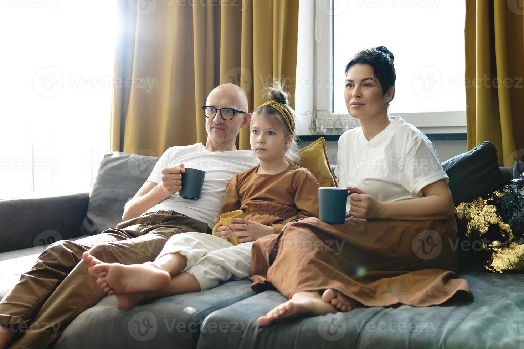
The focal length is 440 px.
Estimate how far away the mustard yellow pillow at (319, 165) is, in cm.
186.9
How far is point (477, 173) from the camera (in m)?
1.592
